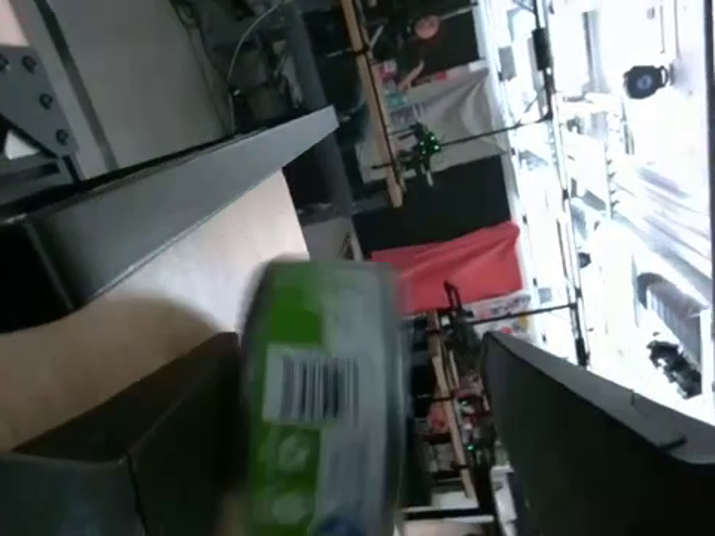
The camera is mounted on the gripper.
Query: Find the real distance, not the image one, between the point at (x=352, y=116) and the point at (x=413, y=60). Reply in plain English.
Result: That's roughly 3.0 feet.
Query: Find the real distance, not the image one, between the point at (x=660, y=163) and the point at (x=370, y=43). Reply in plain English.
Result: That's roughly 6.7 feet.
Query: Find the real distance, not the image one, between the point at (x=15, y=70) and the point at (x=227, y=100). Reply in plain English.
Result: That's roughly 9.4 feet.
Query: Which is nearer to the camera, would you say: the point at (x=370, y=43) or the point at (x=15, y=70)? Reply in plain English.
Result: The point at (x=15, y=70) is nearer the lens.
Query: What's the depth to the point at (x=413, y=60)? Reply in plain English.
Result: 11.2 feet or so.
